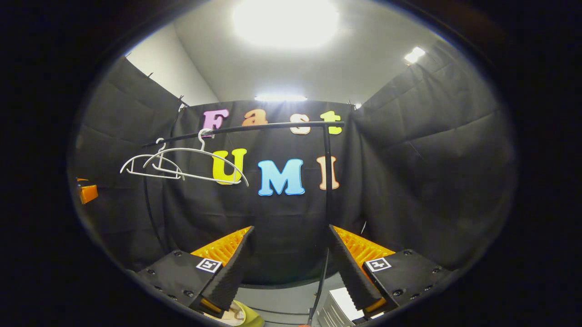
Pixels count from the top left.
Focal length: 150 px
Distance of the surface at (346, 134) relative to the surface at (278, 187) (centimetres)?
77.9 centimetres
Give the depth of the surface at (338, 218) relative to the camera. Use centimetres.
100.7 centimetres
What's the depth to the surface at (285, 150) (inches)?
44.0 inches
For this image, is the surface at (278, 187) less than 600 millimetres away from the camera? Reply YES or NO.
NO
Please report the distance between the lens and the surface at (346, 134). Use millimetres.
1192 millimetres
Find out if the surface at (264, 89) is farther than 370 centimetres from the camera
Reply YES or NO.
NO
